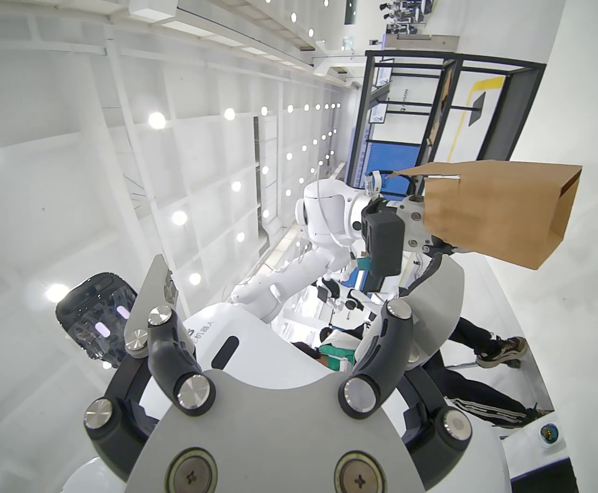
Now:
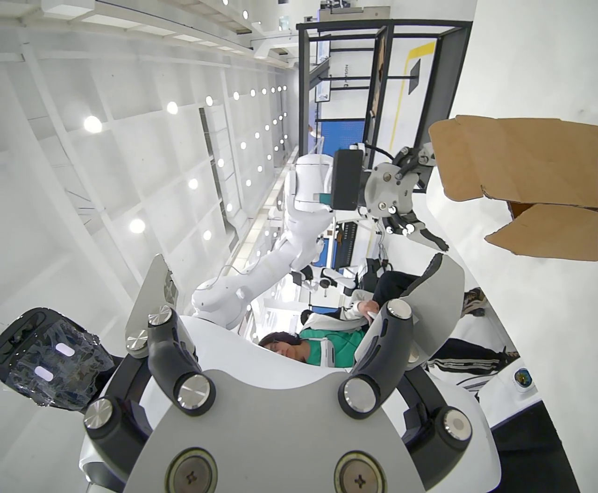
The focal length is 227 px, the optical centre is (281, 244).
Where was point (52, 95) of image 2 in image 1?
[127, 89]
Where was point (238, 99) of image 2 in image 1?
[291, 112]
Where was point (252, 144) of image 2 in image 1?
[298, 156]
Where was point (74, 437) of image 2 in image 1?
[84, 405]
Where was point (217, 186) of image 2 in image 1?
[258, 192]
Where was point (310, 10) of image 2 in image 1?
[375, 34]
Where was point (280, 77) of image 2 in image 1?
[335, 95]
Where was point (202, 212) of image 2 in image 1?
[239, 214]
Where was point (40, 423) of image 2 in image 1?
[58, 385]
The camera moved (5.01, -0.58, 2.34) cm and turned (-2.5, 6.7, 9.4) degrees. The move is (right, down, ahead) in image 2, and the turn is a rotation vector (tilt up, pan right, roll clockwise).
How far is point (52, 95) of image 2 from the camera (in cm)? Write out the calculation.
In image 1: (127, 89)
Lens distortion: too large to triangulate
Estimated depth ≈ 259.5 cm
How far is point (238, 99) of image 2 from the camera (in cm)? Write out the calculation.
In image 1: (291, 112)
Lens distortion: too large to triangulate
Estimated depth ≈ 539.4 cm
